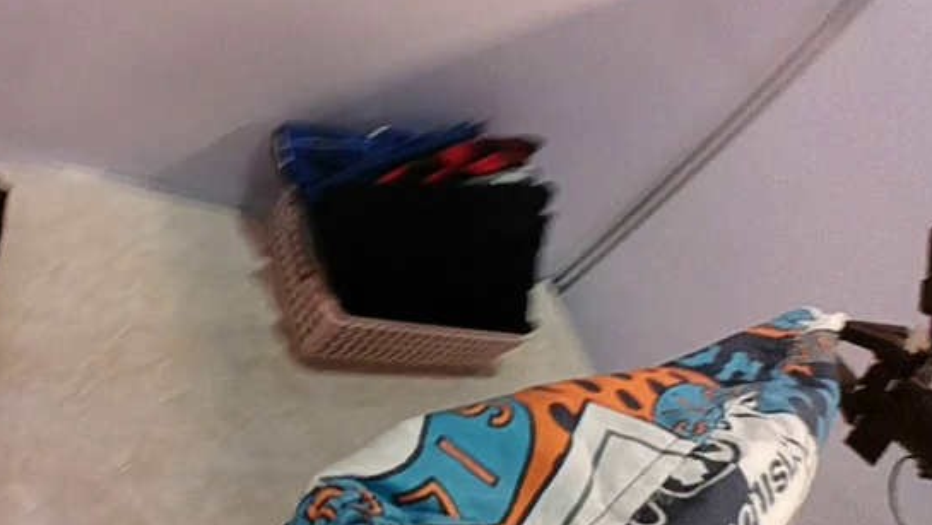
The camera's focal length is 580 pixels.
the pink basket z distance from camera - 54.8 centimetres.
object width the black garment at (443, 253) - 14.6 centimetres.
the cloth at (625, 515) ↔ the pink basket at (329, 336) distance - 44.7 centimetres.
